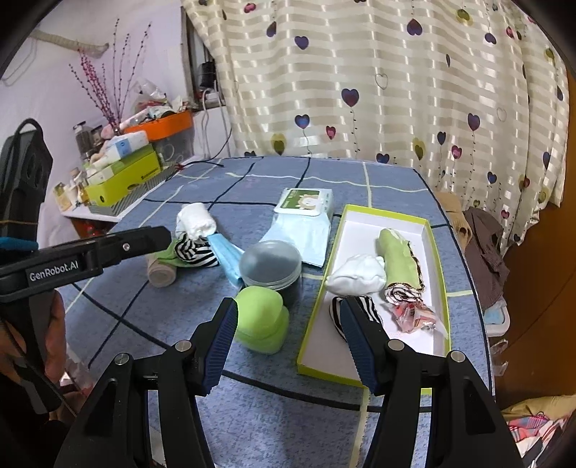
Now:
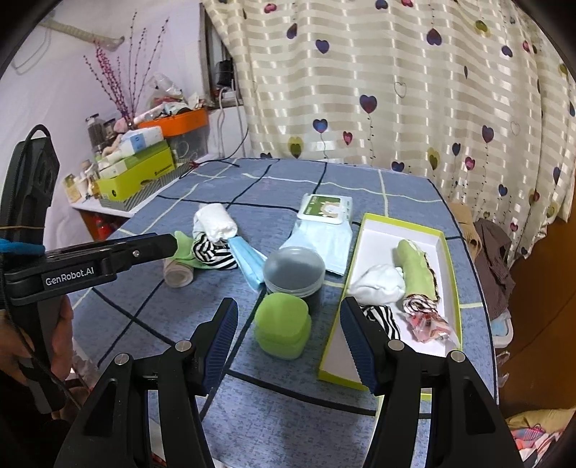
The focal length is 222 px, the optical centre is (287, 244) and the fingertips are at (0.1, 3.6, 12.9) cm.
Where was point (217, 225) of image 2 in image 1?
[196, 223]
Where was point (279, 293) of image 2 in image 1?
[254, 287]
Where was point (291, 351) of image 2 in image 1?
[269, 345]
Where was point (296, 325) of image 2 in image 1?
[273, 318]
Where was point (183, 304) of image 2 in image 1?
[167, 303]
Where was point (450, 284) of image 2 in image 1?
[436, 272]
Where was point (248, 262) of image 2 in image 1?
[227, 258]
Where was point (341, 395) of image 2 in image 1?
[322, 389]
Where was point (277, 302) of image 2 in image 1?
[253, 296]
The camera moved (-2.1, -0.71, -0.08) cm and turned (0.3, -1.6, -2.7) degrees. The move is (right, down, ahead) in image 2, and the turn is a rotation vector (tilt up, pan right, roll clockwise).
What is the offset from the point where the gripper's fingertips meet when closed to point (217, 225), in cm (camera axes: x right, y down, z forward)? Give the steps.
Match in image 1: (196, 223)
Lens distortion: too large to triangulate
Depth ≈ 29.9 cm
Right of the camera ≈ -9.7 cm
Down from the camera ≈ -2.7 cm
Offset = (right, down, depth) − fingertips = (-9.7, -2.7, 29.9) − (0.1, 3.6, 12.9) = (-9.8, -6.3, 17.0) cm
Would the fingertips close on that exact spot? no
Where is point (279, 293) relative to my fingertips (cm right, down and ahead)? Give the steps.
Match in image 1: (254, 287)
Lens distortion: small
Corrected for the turn = (254, 287) rotated by (-0.3, 1.6, 2.7) degrees = (258, 287)
Parallax in x = 258 − 279 = -21 px
Pixels from centre = 258 − 287 = -29 px
Depth = (focal length × move right − pixels from centre × move ahead) ÷ parallax = (222 × (-2.1) − (-29) × (-0.08)) ÷ (-21) = (-466.2 − 2.32) ÷ (-21) = -468.52 ÷ (-21) = 22.3 cm
Right of the camera = (x − centre x) × depth ÷ focal length = (279 − 287) × 22.3 ÷ 222 = -0.8 cm
Down from the camera = (y − centre y) × depth ÷ focal length = (293 − 244) × 22.3 ÷ 222 = 4.9 cm
Offset = (right, down, depth) − fingertips = (-0.8, 4.9, 22.3) − (0.1, 3.6, 12.9) = (-0.9, 1.3, 9.4) cm
Would the fingertips close on that exact spot? no
